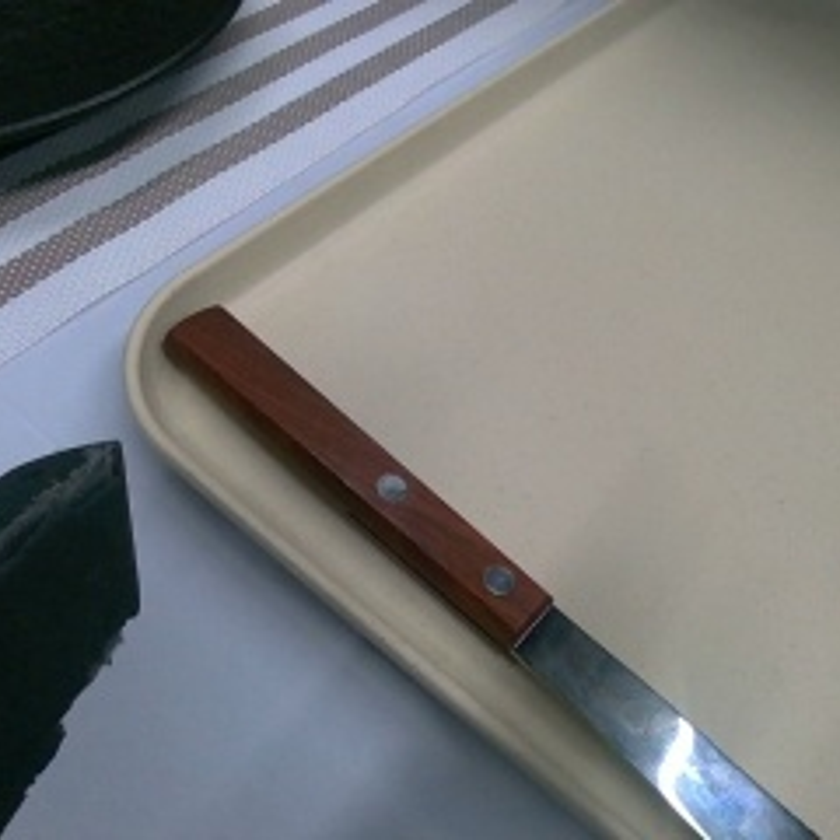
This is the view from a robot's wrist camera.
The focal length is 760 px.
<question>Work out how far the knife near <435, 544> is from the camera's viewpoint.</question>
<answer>About 14.4 cm</answer>
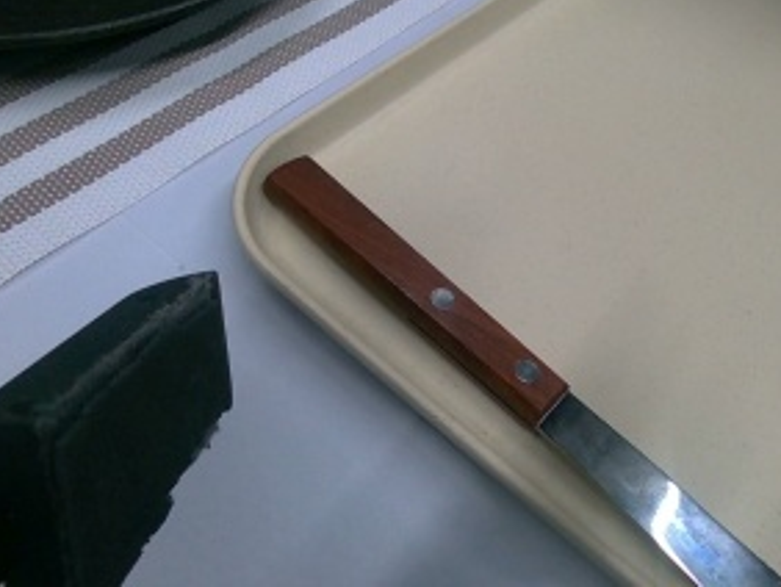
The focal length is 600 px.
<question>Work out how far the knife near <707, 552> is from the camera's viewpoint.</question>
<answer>About 13.0 cm</answer>
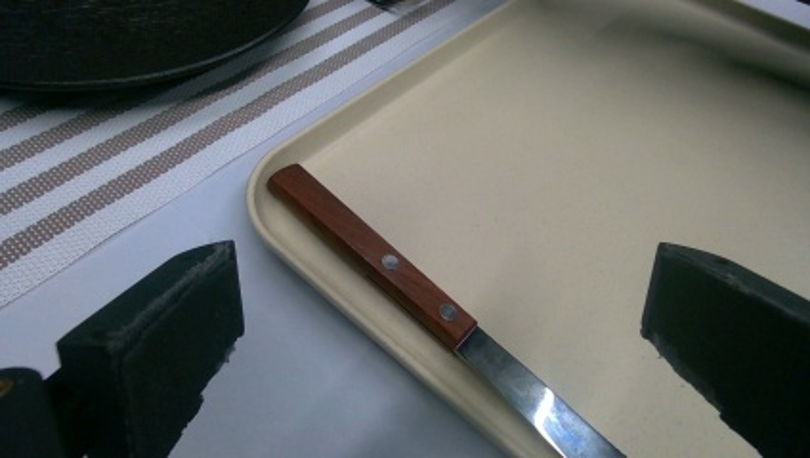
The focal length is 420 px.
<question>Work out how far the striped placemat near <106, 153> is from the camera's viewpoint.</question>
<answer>About 18.0 cm</answer>
